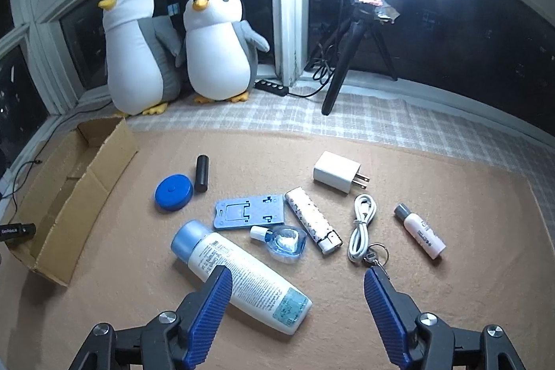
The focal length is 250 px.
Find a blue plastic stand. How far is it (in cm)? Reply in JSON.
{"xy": [249, 212], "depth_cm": 26.1}
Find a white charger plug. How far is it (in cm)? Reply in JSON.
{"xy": [338, 172], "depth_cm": 27.1}
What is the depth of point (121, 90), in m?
0.340
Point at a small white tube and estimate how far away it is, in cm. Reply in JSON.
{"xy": [420, 230], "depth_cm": 23.4}
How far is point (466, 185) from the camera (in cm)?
29.3
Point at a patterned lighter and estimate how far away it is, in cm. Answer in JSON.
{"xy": [314, 220], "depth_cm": 25.0}
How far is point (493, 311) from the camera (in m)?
0.191
